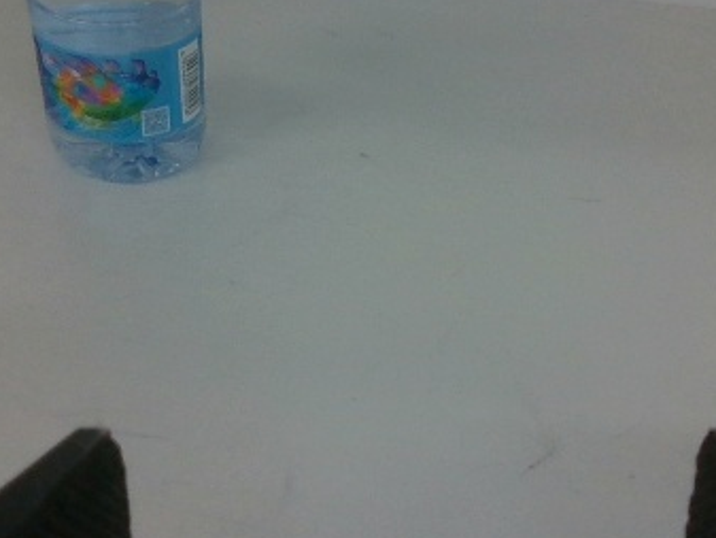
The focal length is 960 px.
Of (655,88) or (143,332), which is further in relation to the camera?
(655,88)

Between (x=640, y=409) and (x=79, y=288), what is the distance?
0.200 metres

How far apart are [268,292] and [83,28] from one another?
0.121m

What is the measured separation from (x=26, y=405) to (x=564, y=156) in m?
0.263

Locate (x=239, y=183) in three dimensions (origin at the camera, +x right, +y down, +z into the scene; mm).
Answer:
(-51, -36, 407)

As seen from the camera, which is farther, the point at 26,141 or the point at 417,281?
the point at 26,141

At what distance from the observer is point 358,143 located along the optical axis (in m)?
0.440

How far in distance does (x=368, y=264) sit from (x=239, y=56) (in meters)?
0.181

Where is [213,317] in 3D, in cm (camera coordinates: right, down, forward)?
(-5.1, 1.7, 34.1)

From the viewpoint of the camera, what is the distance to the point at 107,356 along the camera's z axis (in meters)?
0.322

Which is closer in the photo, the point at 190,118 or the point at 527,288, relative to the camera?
the point at 527,288

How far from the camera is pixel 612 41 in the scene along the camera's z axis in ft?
1.806

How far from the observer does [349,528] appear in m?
0.276

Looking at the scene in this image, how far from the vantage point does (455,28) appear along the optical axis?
546mm

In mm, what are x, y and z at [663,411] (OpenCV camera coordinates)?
(102, 47, 322)

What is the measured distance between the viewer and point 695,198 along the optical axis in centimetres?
42.5

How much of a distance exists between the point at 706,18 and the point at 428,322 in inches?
13.74

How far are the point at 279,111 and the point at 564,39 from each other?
7.44 inches

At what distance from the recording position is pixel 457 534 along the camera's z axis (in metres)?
0.278

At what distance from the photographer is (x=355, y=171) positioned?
42.1 cm

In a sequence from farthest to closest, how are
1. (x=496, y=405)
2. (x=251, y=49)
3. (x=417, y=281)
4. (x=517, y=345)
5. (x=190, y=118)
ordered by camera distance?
(x=251, y=49)
(x=190, y=118)
(x=417, y=281)
(x=517, y=345)
(x=496, y=405)

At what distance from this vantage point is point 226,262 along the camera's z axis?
36.6 centimetres

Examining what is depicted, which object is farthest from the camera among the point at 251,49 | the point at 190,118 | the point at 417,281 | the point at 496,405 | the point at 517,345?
the point at 251,49
